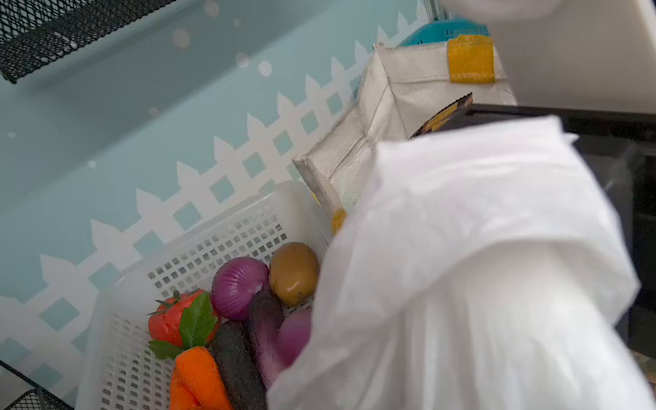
1. In terms of depth, which comes first from the camera: the point at (179, 158) or the point at (557, 242)?
Comparing the point at (179, 158) with the point at (557, 242), the nearer to the camera is the point at (557, 242).
2. The point at (625, 174) is less than 50 millimeters from camera, true?
no
3. between the point at (158, 27) and the point at (484, 222) which is further from camera
For the point at (158, 27) versus the point at (484, 222), the deeper object is the point at (158, 27).
4. How far does the point at (42, 128) lie from the point of view of this shot?
Relative to the camera, the point at (42, 128) sits at a depth of 523 millimeters.
5. How far would I have to move to get from the point at (179, 158) to the point at (42, 128) in a straight line?
Taking depth into account, the point at (179, 158) and the point at (42, 128) are 146 millimeters apart.
6. How far away does the point at (45, 340) sit from the point where this was shot?
The estimated depth of the point at (45, 340) from the camera is 568 millimeters.
